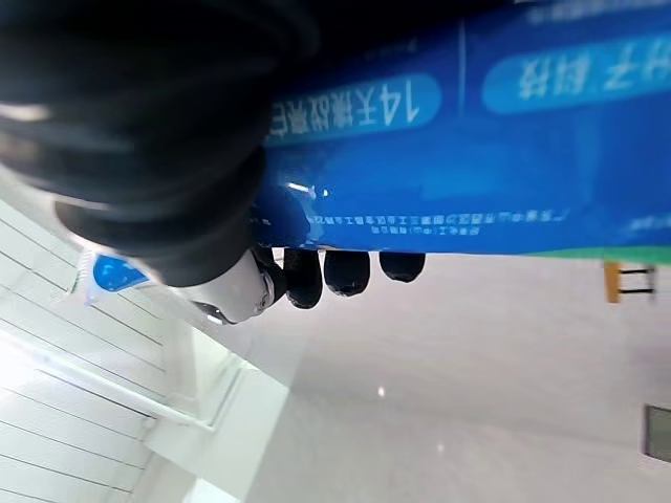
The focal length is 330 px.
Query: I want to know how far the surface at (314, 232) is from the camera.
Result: 9.7cm
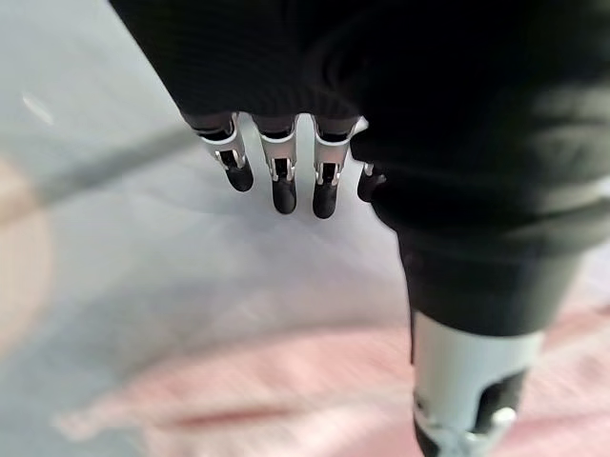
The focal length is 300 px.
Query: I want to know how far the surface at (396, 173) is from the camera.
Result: 6.3cm
